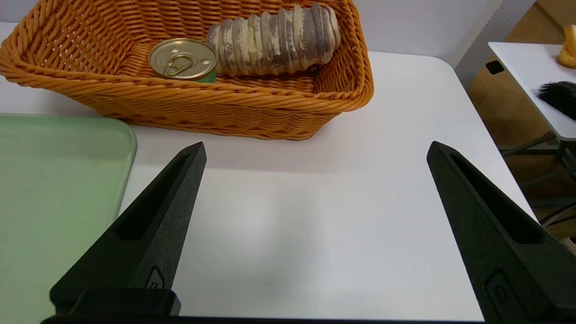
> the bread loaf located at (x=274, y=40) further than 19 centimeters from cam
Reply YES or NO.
YES.
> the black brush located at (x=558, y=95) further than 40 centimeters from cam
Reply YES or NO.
YES.
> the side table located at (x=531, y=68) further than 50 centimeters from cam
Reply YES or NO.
YES.
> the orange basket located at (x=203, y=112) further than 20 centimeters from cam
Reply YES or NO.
YES.
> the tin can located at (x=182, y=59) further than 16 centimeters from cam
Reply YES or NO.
YES.
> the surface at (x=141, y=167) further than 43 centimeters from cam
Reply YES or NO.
NO.
